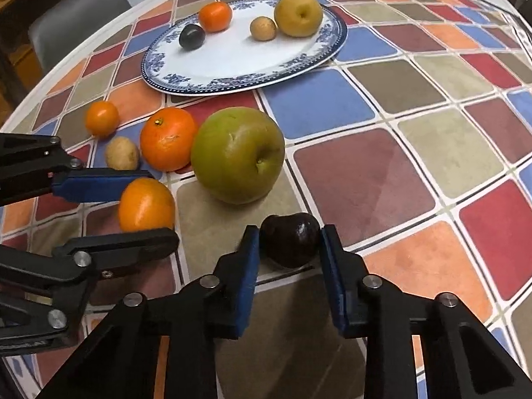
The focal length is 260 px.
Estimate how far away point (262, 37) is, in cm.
23.7
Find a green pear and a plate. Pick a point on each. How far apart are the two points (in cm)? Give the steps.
Green pear: at (238, 153), depth ≈ 11.3 cm
Plate: at (231, 62), depth ≈ 22.5 cm
Gap across the image ≈ 9.5 cm
Depth gap = 22.5 − 11.3 = 11.2 cm
Distance = √(gap across the image² + depth gap²) = √(9.5² + 11.2²) = 14.7 cm
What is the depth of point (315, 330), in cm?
10.2
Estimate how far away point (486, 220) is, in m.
0.12
